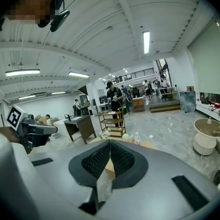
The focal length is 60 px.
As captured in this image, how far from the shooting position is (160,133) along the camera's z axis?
130.3cm

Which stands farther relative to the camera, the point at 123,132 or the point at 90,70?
the point at 90,70

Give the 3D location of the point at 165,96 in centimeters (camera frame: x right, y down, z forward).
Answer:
(333.4, -79.5, 312.1)

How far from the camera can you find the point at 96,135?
2.10 metres

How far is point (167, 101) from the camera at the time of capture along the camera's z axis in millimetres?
2821

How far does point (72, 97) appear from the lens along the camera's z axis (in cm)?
553.5

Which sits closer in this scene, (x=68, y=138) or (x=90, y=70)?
(x=68, y=138)

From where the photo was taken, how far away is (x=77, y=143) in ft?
5.88

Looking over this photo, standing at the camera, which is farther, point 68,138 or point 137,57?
point 137,57

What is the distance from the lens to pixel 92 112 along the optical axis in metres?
4.82

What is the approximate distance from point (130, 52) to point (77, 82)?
379.6 cm

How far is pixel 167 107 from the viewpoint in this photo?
2.43 meters

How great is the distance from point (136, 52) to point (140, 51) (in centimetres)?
19.6

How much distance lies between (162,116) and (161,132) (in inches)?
41.83

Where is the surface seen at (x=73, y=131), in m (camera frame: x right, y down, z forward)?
(-1.254, 0.745, 2.002)

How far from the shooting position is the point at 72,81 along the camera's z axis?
388.8 centimetres

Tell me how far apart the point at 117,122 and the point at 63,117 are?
5.37m
